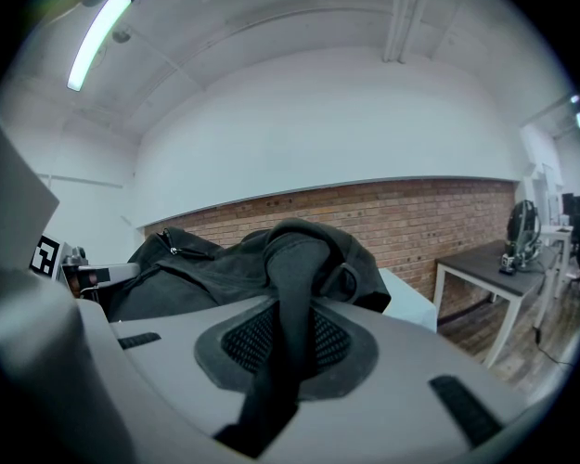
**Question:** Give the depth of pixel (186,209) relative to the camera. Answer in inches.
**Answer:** It's about 47.2 in away.

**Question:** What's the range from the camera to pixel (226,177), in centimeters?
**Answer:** I'd say 107.0 cm.

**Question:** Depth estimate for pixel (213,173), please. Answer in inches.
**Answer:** Looks like 43.2 in.

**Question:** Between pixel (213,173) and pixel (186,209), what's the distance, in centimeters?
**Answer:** About 48.0 cm, straight-line.

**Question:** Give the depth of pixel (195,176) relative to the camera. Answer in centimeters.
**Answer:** Maybe 114.9 cm.

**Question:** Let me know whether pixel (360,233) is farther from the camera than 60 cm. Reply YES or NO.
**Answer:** YES.

